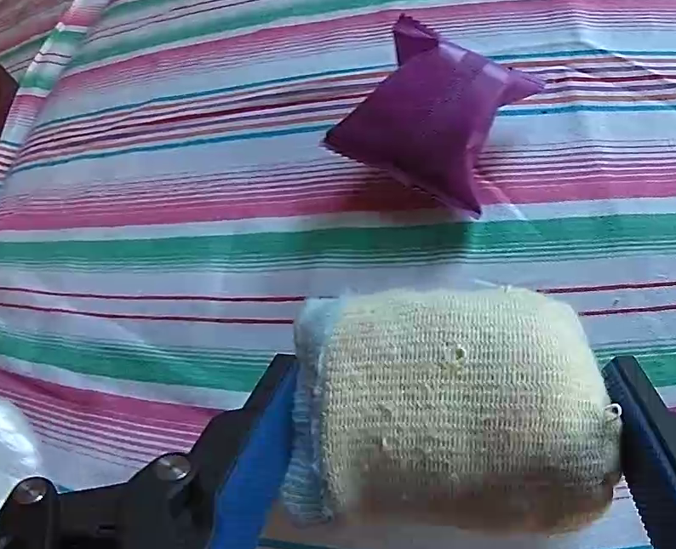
<question>Give me the depth of the cream rolled sock at [455, 407].</question>
<answer>0.09 meters</answer>
<question>So how far away from us is the spot at [263, 236] in this picture?</question>
<answer>0.19 meters</answer>
<question>Is the distance from the camera to the spot at [291, 283] smaller than the distance from the camera to the spot at [57, 238]? Answer yes or no.</question>
<answer>yes</answer>
<question>What depth does the camera see the spot at [105, 19] at?</question>
<answer>0.31 meters</answer>
<question>From the camera's point of view, which is nearer: the spot at [169, 428] or the spot at [130, 103]?</question>
<answer>the spot at [169, 428]</answer>
<question>Range to the spot at [657, 526]?</question>
<answer>0.07 meters</answer>
